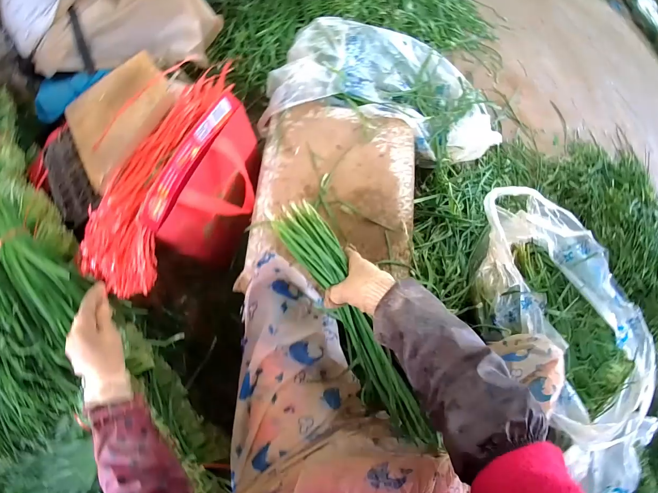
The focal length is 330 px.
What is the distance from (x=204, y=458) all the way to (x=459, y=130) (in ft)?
3.091

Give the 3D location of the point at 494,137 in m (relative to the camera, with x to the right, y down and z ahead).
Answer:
(0.422, -0.281, 0.728)

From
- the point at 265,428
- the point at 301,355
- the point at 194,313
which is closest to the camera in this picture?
the point at 265,428

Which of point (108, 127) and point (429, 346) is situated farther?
point (108, 127)

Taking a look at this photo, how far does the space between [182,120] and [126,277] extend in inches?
11.53

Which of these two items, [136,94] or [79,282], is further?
[136,94]

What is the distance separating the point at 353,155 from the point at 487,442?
572 mm

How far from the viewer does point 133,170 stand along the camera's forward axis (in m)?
0.492

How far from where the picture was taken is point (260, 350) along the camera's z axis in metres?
0.445

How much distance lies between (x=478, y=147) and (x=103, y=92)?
1.022 meters

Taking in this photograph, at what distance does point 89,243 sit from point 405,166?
0.629 m

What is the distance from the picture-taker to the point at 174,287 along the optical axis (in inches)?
34.65

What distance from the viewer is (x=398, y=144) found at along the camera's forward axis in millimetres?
687

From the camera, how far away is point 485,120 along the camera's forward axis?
28.75 inches

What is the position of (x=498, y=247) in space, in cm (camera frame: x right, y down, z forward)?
(32.1, -0.3, 56.2)

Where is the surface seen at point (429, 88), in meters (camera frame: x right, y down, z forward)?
(0.293, -0.458, 0.836)

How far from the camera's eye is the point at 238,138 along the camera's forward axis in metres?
0.584

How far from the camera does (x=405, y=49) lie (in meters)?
0.810

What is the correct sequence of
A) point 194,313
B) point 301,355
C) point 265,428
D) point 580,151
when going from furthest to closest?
point 580,151 → point 194,313 → point 301,355 → point 265,428

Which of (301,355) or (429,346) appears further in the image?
(301,355)

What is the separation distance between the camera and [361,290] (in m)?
0.427

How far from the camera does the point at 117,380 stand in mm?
291

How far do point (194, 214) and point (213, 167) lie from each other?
0.303 ft
